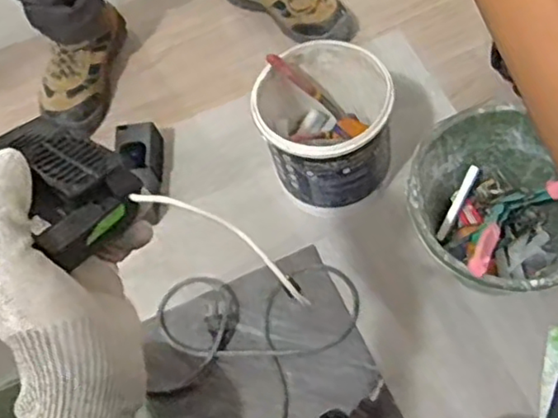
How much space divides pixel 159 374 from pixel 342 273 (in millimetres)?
293

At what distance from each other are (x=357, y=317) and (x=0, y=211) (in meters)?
0.631

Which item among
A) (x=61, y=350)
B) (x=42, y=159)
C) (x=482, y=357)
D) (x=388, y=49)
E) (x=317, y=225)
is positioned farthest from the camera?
(x=388, y=49)

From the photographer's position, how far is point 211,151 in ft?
3.449

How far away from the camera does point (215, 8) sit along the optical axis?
119.5cm

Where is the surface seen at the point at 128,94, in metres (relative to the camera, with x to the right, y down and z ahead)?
(-0.265, -0.205, 1.170)

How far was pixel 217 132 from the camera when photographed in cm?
105.8

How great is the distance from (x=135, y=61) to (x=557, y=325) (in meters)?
0.852

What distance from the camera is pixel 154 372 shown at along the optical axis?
911 mm

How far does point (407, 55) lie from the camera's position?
1.094 metres

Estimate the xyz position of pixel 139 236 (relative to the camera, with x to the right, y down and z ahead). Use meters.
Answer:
(-0.088, 0.017, 0.419)

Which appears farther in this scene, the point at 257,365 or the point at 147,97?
the point at 147,97

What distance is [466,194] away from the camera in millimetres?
885

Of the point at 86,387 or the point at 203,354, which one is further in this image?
the point at 203,354

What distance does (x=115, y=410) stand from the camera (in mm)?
339

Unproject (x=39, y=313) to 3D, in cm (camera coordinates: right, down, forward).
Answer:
(-11.4, 5.1, 32.3)

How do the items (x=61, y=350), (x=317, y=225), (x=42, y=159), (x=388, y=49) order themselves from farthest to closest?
(x=388, y=49)
(x=317, y=225)
(x=42, y=159)
(x=61, y=350)

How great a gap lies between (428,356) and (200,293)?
0.339 m

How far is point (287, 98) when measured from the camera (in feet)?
3.268

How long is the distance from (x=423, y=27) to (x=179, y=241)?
0.572 m

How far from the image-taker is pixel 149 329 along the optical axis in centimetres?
93.7

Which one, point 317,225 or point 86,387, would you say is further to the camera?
point 317,225

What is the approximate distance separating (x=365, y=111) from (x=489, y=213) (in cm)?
28.1
